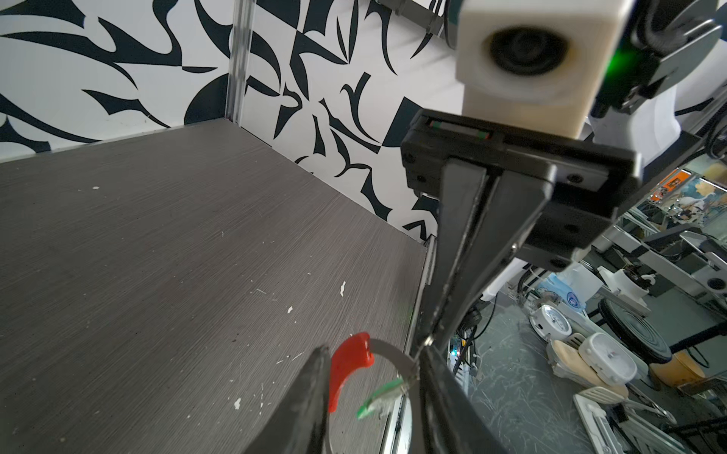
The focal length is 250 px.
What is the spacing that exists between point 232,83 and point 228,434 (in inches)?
31.96

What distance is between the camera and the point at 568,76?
63mm

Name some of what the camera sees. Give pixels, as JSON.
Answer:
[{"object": "green tag", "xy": [383, 394]}, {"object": "red strip", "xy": [349, 364]}, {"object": "keyring", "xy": [392, 352]}]

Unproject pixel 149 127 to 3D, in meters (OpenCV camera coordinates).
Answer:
(-0.543, -0.203, 0.614)

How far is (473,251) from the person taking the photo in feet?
0.35

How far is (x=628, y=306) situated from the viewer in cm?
100.1

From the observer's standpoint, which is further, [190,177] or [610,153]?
[190,177]

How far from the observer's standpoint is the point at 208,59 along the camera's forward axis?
66.9 cm

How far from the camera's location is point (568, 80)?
0.06m

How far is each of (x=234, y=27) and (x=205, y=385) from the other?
0.79m

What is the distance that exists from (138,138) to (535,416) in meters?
0.97

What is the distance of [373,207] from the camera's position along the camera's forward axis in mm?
813

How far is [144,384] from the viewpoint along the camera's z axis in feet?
0.96

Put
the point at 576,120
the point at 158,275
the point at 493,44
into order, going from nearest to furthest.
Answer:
the point at 493,44
the point at 576,120
the point at 158,275

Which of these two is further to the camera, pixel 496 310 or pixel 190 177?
pixel 496 310

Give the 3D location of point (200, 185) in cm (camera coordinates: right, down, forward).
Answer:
(-36.8, -6.3, 54.0)

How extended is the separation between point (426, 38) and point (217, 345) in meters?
0.68

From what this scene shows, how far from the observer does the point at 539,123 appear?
11.0 cm
